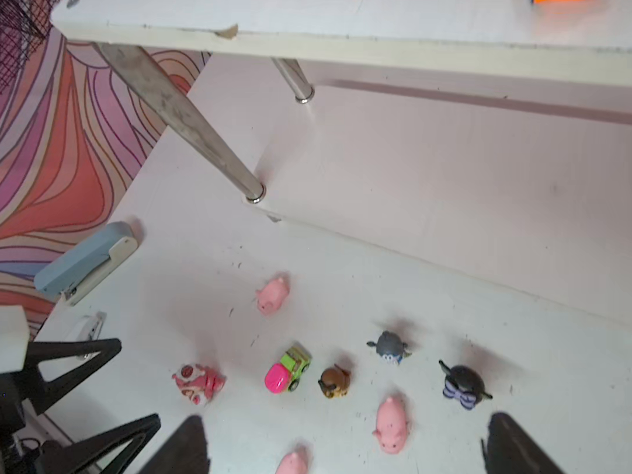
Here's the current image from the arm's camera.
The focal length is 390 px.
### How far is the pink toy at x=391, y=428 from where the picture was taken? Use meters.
0.408 m

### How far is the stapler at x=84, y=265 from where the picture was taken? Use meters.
0.617 m

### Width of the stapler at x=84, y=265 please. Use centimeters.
6.5 cm

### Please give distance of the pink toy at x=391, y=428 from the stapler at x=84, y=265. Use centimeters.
51.9 cm

